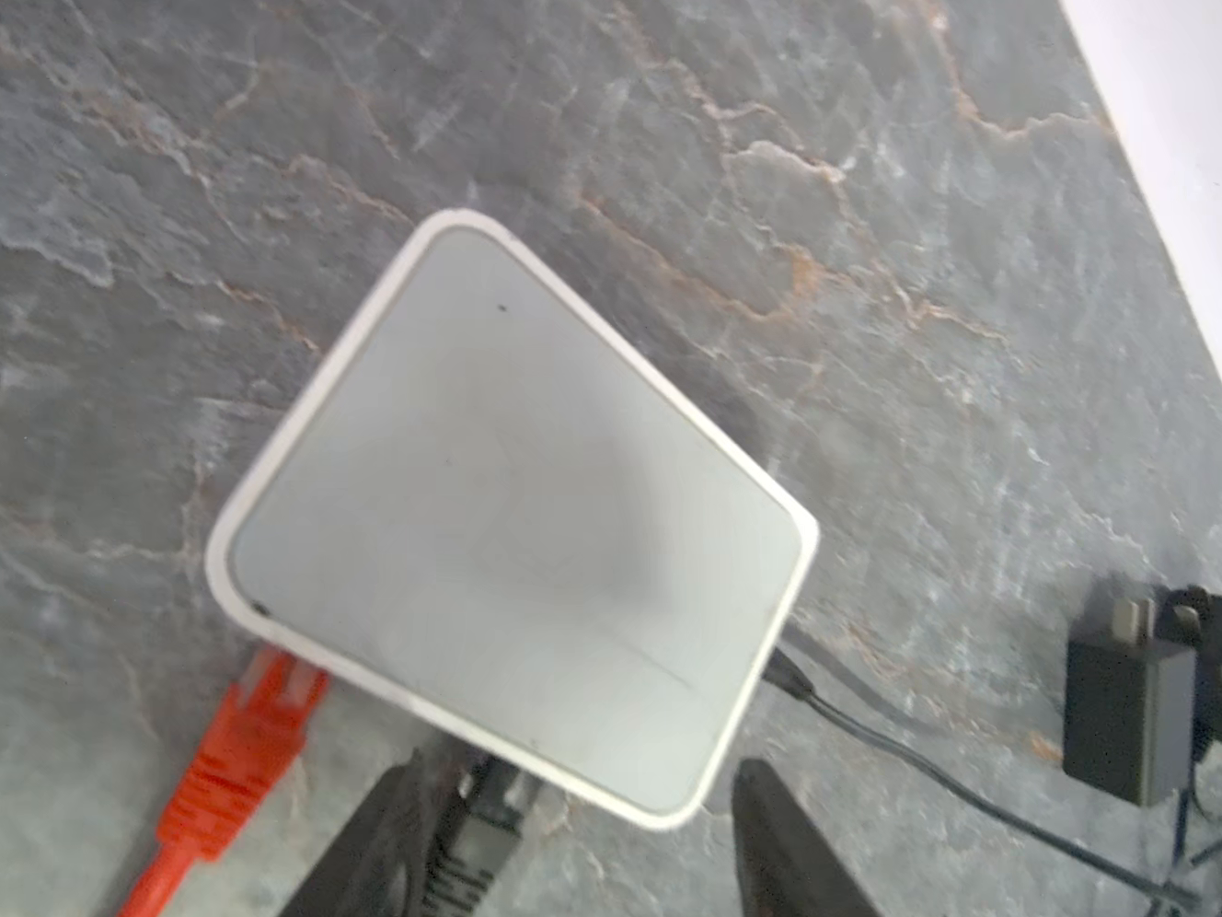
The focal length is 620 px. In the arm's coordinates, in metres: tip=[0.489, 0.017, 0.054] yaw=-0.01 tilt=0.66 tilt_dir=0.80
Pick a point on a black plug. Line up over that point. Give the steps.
Black plug: at (478, 829)
Spot straight below the gripper: (503, 749)
Gap right in the image ≈ -0.002 m
Gap up in the image ≈ -0.017 m
Image right, in the arm's axes = (cos(yaw), sin(yaw)) = (cos(-0.01), sin(-0.01)) = (1.000, -0.010)
Image up, in the arm's axes = (-sin(yaw), cos(yaw)) = (0.010, 1.000)
Move = gap right · image right + gap up · image up = -0.002 · (1.000, -0.010) + (-0.017) · (0.010, 1.000) = (-0.002, -0.017) m
Goal = tip + move = (0.489, 0.017) + (-0.002, -0.017) = (0.487, 0.000) m
Distance to move = √((-0.002)² + (-0.017)²) = 0.017 m
Already lined up (within 0.02 m)? 0.017 < 0.02, so yes
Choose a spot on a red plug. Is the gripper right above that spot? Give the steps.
Red plug: at (258, 728)
Spot straight below the gripper: (503, 749)
Gap right in the image ≈ -0.040 m
Gap up in the image ≈ 0.010 m
Image right, in the arm's axes = (cos(yaw), sin(yaw)) = (cos(-0.01), sin(-0.01)) = (1.000, -0.010)
Image up, in the arm's axes = (-sin(yaw), cos(yaw)) = (0.010, 1.000)
Move = gap right · image right + gap up · image up = -0.040 · (1.000, -0.010) + 0.010 · (0.010, 1.000) = (-0.040, 0.010) m
Goal = tip + move = (0.489, 0.017) + (-0.040, 0.010) = (0.449, 0.027) m
Distance to move = √((-0.040)² + 0.010²) = 0.041 m
Lined up (within 0.02 m)? 0.041 ≥ 0.02, so no
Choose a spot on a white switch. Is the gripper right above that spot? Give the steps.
White switch: at (511, 519)
Spot straight below the gripper: (503, 749)
Gap right in the image ≈ 0.001 m
Gap up in the image ≈ 0.039 m
Image right, in the arm's axes = (cos(yaw), sin(yaw)) = (cos(-0.01), sin(-0.01)) = (1.000, -0.010)
Image up, in the arm's axes = (-sin(yaw), cos(yaw)) = (0.010, 1.000)
Move = gap right · image right + gap up · image up = 0.001 · (1.000, -0.010) + 0.039 · (0.010, 1.000) = (0.001, 0.039) m
Goal = tip + move = (0.489, 0.017) + (0.001, 0.039) = (0.490, 0.056) m
Distance to move = √(0.001² + 0.039²) = 0.039 m
Lined up (within 0.02 m)? 0.039 ≥ 0.02, so no
